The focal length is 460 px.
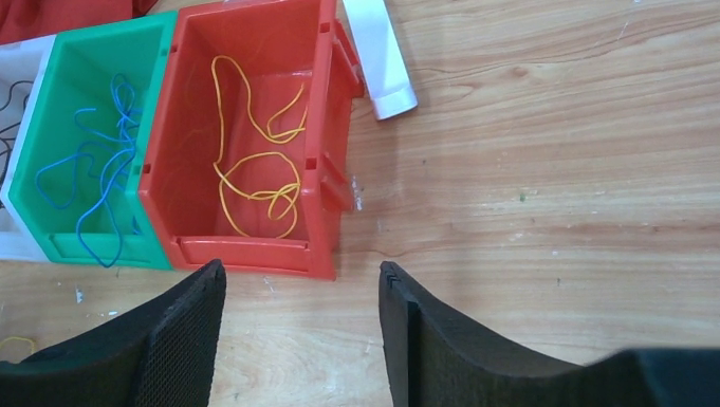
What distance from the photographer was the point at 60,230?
0.336 meters

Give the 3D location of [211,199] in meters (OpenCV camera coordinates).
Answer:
(-0.111, -0.003, 0.332)

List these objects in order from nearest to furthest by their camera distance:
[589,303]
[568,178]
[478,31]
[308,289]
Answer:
[589,303] < [568,178] < [308,289] < [478,31]

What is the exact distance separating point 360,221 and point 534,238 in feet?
0.361

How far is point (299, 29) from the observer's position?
1.034ft

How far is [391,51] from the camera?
32.4 centimetres

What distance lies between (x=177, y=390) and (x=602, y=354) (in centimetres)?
23.7

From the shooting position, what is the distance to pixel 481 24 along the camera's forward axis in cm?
33.5

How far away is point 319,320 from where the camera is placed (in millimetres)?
301

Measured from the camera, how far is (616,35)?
30.6 centimetres

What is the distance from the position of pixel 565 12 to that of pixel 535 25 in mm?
20

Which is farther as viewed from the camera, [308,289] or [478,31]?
[478,31]

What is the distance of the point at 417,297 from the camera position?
10.8 centimetres

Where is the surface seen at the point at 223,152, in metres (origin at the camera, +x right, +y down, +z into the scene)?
(-0.107, -0.040, 0.350)

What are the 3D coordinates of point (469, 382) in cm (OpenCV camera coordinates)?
(1.5, 2.4, 6.1)

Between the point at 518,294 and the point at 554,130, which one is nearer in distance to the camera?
the point at 518,294

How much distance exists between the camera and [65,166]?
0.341 meters

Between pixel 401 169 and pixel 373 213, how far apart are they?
3.6 centimetres

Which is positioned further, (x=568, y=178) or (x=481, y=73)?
(x=481, y=73)

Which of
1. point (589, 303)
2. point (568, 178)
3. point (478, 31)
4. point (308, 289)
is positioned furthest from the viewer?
point (478, 31)

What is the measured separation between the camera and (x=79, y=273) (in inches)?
14.56
